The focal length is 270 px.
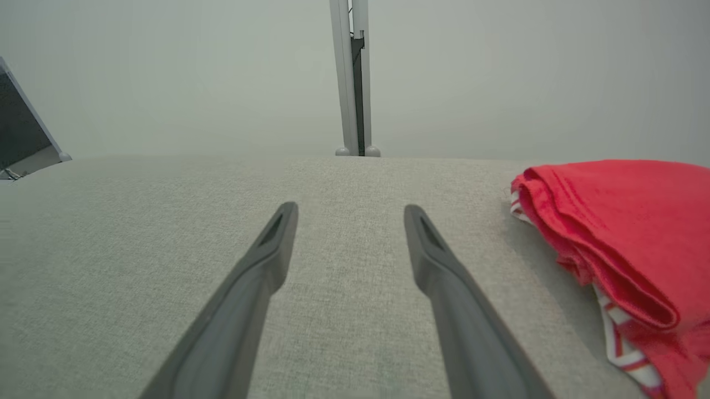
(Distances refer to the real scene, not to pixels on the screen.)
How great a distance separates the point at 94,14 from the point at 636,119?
4.017ft

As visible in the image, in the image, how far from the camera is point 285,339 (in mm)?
165

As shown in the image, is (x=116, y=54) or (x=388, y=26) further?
(x=116, y=54)

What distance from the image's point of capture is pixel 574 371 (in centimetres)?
14.1

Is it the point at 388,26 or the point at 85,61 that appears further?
the point at 85,61

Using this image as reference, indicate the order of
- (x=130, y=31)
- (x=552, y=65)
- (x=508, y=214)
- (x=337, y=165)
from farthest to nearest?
(x=130, y=31) > (x=552, y=65) > (x=337, y=165) > (x=508, y=214)

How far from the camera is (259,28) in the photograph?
1.863ft

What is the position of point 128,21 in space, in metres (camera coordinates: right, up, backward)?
(-0.520, 0.398, -0.598)

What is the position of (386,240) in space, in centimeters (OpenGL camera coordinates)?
(2.7, -3.8, -23.1)

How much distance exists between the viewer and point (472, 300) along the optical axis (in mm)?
68

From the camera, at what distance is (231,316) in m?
0.06

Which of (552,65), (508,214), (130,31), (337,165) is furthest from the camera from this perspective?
(130,31)

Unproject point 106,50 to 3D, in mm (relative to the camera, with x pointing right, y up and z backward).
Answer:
(-615, 359, -644)

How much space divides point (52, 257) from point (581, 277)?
0.42 m

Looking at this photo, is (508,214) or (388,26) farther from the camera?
(388,26)

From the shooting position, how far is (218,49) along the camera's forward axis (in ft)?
1.98

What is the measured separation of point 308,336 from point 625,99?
0.73 metres

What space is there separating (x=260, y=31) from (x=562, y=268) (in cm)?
65.3

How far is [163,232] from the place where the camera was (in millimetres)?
255

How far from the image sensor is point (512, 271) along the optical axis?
0.20 metres

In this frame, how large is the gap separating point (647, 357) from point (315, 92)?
637mm

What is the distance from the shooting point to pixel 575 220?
0.17 m

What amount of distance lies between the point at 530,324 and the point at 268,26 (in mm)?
655
